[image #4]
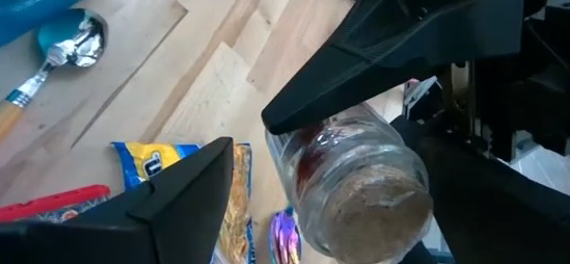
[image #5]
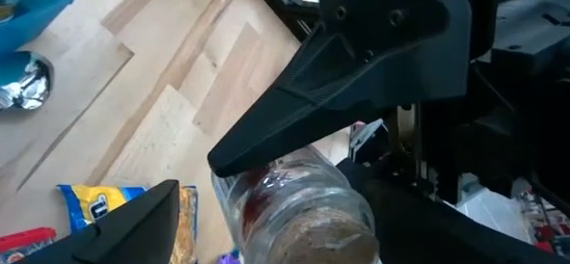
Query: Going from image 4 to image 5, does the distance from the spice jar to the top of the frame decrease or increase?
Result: increase
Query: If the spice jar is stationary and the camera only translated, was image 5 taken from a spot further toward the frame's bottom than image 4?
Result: no
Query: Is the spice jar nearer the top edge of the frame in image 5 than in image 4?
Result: no
